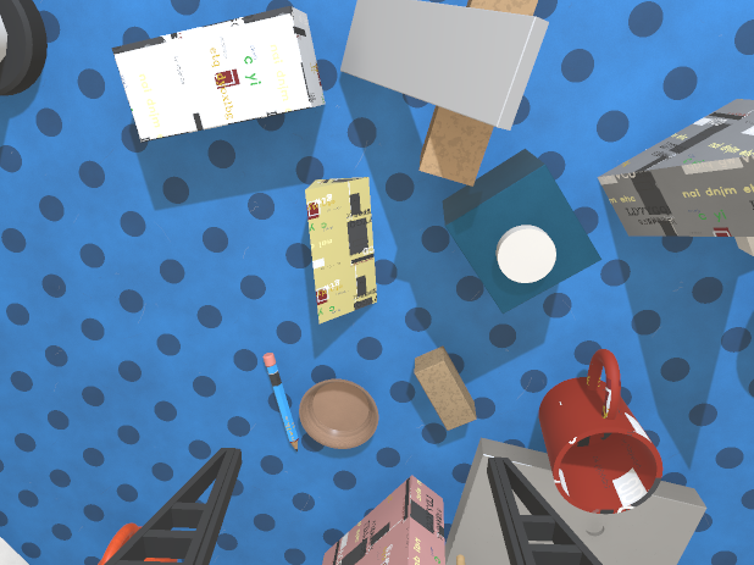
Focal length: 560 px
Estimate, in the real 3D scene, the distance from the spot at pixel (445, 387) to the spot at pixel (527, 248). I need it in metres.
0.155 m

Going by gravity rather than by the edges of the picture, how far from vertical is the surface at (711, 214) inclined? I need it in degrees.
28 deg

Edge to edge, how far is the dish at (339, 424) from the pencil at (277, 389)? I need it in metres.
0.015 m

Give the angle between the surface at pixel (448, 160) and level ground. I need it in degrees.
0 deg

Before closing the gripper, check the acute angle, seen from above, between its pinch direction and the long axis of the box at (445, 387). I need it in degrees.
60 deg

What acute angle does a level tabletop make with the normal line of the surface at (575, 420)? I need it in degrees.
2 deg

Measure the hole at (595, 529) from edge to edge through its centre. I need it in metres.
0.015 m

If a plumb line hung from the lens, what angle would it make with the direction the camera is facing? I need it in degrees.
21 deg

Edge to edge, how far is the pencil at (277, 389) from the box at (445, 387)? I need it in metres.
0.120 m

